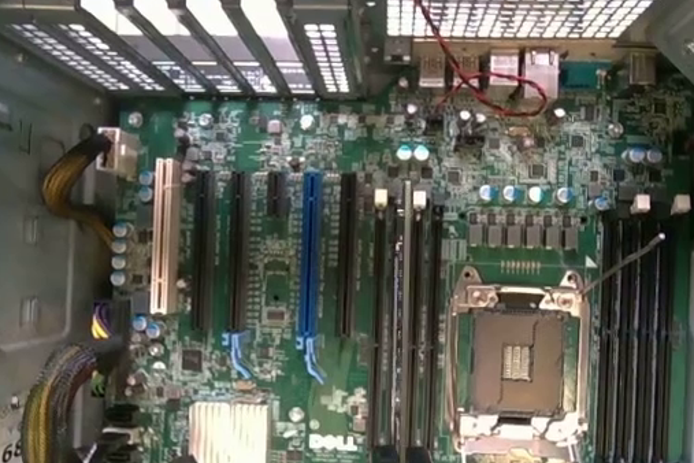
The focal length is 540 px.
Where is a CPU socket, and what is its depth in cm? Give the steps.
Position in the image: (519, 360)
Edge pixels: (515, 447), (520, 287)
Size in pixels = √((520 − 515)² + (447 − 287)²) = 160 px
True size ≈ 8.6 cm
Distance = focal length × true size ÷ size in pixels = 540 × 8.6 ÷ 160 = 29.0 cm
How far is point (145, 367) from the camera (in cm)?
31.0
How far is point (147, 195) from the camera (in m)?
0.303
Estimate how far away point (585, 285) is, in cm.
29.5
